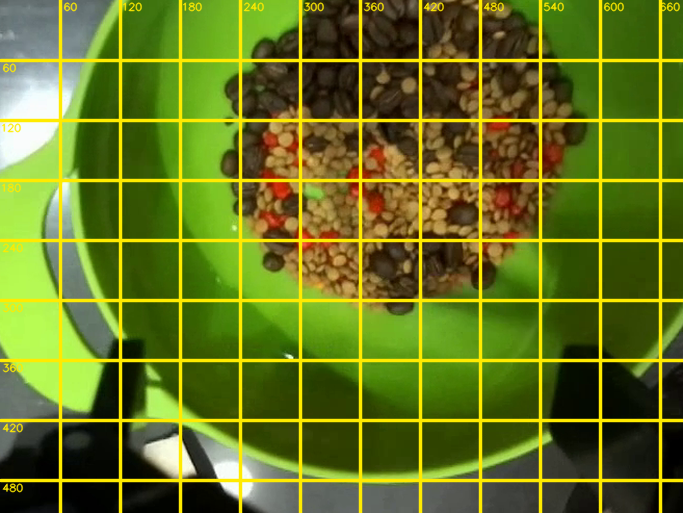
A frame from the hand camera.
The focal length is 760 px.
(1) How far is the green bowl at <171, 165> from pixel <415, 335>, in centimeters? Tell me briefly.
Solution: Roughly 11.5 cm in a straight line.
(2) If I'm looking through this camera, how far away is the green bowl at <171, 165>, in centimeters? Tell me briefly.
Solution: It's 27.8 cm away.
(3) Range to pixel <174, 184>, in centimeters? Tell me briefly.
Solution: Estimated at 28.2 cm.
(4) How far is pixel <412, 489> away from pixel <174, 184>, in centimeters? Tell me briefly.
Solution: 18.3 cm
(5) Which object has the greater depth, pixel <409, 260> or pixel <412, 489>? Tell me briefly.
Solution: It would be pixel <412, 489>.
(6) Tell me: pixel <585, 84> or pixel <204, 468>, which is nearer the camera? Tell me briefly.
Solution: Pixel <585, 84> is nearer the lens.
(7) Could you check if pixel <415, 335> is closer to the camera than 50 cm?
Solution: yes
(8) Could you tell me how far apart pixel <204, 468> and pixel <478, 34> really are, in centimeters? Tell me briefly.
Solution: Estimated: 21.8 cm.
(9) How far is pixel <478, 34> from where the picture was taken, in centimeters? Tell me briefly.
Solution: Somewhere near 27.1 cm.
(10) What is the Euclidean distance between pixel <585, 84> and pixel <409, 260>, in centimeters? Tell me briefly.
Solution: Estimated: 8.5 cm.
